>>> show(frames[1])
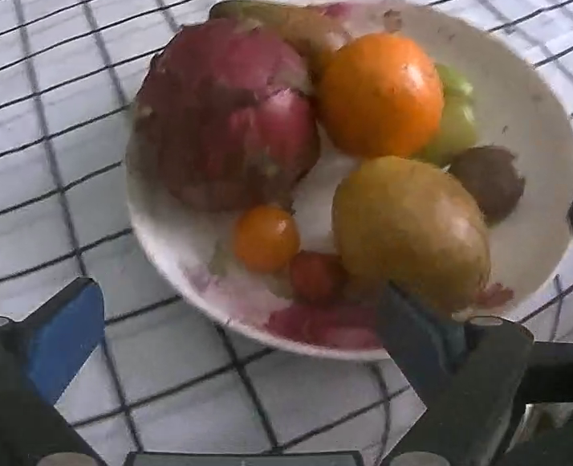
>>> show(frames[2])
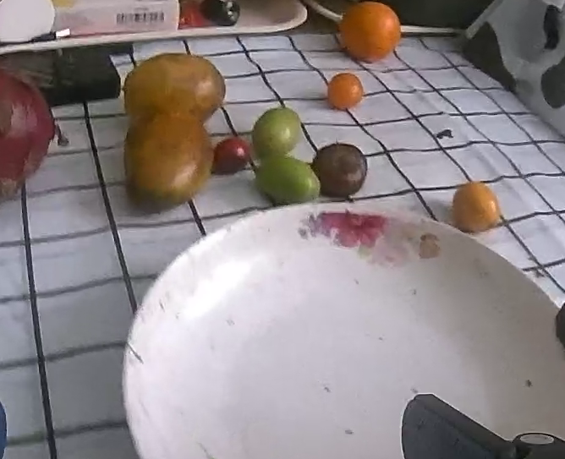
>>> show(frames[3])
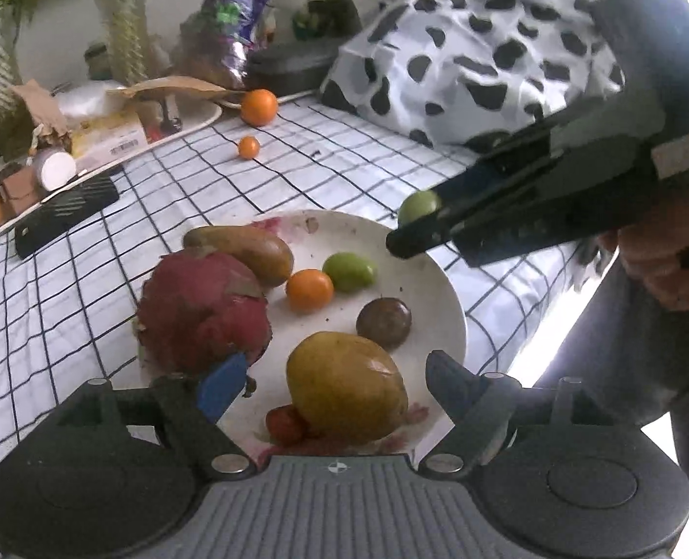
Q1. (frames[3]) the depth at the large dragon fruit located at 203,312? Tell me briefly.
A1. Estimated at 16.1 centimetres.

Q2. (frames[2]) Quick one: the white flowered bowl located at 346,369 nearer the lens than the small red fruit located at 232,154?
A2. Yes.

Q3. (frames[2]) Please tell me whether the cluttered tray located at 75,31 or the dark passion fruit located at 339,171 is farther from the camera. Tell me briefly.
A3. I think the cluttered tray.

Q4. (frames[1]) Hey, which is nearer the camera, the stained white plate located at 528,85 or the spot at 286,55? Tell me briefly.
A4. That's the spot at 286,55.

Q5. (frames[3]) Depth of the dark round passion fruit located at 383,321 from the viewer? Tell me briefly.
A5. 21.7 centimetres, roughly.

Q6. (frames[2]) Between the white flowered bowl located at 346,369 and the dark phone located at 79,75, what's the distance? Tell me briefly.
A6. Somewhere around 28.7 centimetres.

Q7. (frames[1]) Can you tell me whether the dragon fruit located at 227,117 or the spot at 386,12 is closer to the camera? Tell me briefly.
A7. the dragon fruit located at 227,117

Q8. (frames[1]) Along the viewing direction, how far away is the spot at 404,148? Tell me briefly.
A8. It's about 22.4 centimetres away.

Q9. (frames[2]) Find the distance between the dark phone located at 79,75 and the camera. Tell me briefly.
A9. I'd say 42.3 centimetres.

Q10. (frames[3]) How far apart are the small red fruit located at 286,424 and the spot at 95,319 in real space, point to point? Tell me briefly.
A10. approx 18.5 centimetres

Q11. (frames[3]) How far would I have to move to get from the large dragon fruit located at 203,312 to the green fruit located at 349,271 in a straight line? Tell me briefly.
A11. Estimated: 11.0 centimetres.

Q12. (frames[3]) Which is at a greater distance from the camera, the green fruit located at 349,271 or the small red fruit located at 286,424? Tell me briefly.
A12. The green fruit is the more distant one.

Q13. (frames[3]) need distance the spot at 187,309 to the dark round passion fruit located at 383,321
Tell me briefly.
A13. It's about 11.4 centimetres.

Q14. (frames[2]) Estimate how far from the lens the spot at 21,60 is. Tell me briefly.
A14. Its depth is about 43.3 centimetres.

